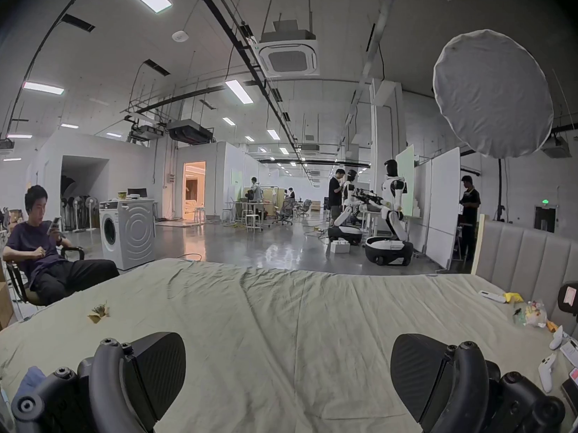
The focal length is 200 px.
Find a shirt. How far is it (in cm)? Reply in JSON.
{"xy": [335, 198], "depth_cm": 452.2}
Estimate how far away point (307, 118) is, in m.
6.804
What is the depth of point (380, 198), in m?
2.548
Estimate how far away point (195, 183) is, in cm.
686.6
